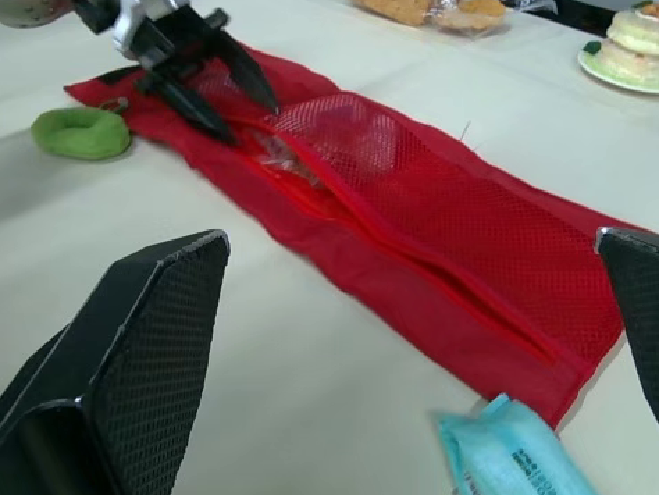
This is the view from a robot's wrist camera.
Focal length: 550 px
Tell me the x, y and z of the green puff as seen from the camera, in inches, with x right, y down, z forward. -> [-7.8, -2.3, 15.6]
